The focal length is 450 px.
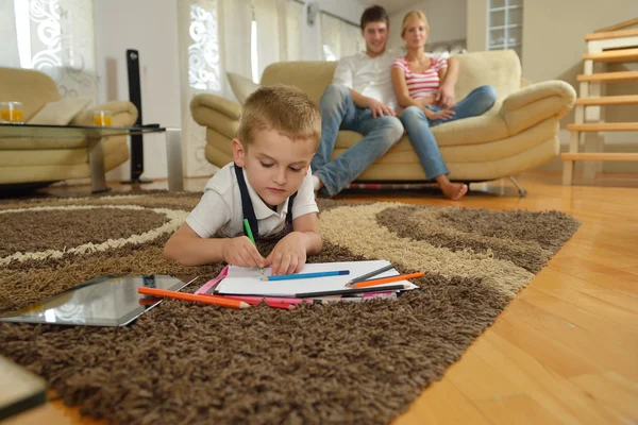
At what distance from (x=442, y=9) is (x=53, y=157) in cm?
529

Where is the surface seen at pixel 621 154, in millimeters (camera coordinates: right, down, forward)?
(1874, -359, 2816)

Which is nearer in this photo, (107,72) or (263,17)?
(107,72)

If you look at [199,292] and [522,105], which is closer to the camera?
[199,292]

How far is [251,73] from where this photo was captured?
4.44 meters

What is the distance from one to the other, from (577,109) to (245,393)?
3332 mm

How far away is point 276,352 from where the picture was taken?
0.52 meters

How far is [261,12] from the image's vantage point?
15.0 ft

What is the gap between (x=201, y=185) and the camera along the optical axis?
11.0 feet

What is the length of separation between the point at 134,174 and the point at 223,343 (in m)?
3.38

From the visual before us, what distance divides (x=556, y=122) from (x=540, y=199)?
1.30 feet

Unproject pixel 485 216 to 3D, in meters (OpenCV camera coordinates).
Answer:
(0.56, 0.01, 1.52)

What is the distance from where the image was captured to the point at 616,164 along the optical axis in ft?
12.3

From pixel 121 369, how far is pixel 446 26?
6.49 meters

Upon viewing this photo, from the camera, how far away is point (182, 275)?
830 mm

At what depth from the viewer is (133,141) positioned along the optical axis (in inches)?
143

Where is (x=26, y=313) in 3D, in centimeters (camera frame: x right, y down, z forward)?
(-41, 14, 63)

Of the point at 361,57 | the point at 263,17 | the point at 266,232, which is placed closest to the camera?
the point at 266,232

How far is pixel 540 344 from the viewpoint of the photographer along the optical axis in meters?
0.59

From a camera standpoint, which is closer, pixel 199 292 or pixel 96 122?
pixel 199 292

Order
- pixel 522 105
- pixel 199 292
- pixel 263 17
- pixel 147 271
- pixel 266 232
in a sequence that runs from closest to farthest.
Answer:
pixel 199 292
pixel 147 271
pixel 266 232
pixel 522 105
pixel 263 17

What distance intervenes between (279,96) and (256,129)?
85mm

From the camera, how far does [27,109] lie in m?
2.88
